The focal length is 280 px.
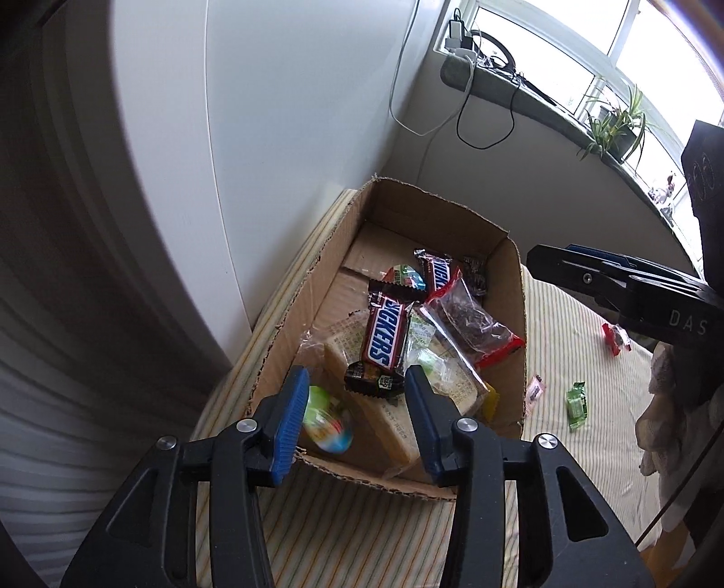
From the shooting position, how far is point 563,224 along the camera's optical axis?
0.594m

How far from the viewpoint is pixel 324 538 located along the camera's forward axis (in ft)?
0.473

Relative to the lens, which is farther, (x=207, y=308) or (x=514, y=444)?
(x=207, y=308)

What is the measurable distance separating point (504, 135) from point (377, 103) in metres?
0.393

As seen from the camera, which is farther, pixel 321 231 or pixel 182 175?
pixel 321 231

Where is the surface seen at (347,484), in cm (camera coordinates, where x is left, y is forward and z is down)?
(0.7, 17.0, 13.2)

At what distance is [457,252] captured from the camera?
0.994 ft

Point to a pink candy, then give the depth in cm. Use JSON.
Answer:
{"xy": [535, 389], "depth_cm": 23.7}

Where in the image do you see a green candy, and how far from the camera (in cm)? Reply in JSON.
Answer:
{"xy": [575, 405], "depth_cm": 23.2}

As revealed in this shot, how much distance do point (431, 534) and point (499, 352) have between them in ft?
0.523

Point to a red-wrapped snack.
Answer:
[615, 337]

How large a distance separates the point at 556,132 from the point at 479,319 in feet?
1.942

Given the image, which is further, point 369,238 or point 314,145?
point 369,238

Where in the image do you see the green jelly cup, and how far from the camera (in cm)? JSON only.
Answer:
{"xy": [326, 419], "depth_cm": 16.0}

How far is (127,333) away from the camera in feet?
0.684

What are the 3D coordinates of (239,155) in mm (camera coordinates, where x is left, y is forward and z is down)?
(57, 114, -71)

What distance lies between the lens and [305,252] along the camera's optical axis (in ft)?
0.922

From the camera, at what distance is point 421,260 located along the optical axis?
0.874 feet

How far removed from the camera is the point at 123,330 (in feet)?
0.671

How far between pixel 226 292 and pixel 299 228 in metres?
0.124

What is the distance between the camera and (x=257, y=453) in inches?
2.64

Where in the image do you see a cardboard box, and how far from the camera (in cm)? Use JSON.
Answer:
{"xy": [516, 290], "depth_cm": 23.0}
